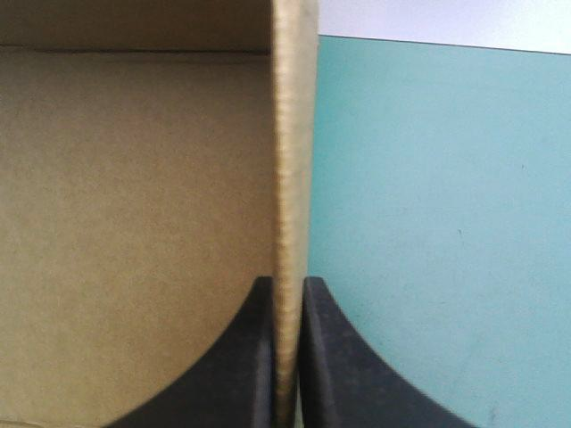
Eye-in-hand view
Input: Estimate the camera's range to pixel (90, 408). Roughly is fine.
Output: 182 mm.
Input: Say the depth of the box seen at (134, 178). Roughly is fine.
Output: 171 mm.
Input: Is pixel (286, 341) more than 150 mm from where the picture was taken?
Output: No.
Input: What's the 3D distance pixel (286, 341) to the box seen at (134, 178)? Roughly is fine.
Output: 105 mm.
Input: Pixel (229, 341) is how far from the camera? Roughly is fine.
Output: 85 mm.
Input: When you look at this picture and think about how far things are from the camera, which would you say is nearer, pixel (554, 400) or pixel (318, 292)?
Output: Pixel (318, 292).
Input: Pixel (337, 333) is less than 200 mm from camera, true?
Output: Yes.
